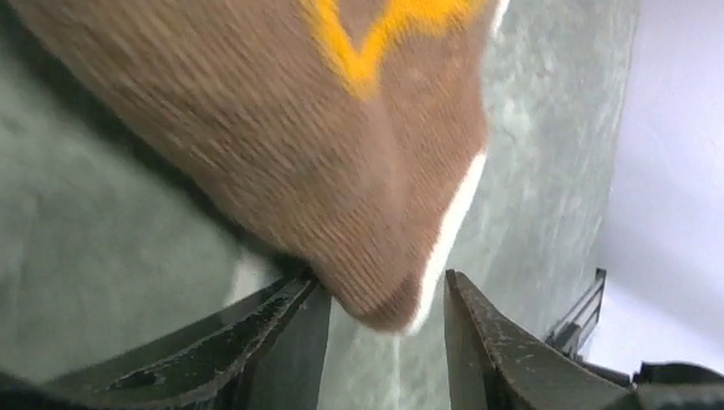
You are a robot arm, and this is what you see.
Distance of the spot at pixel 704,33 from the lens? Roughly is fine. 24 inches
From the camera, how far is the spot at pixel 353,61? Roughly is fine. 4 inches
From the camera's point of view, which is nearer: the spot at pixel 388,409 or the spot at pixel 497,319? the spot at pixel 497,319
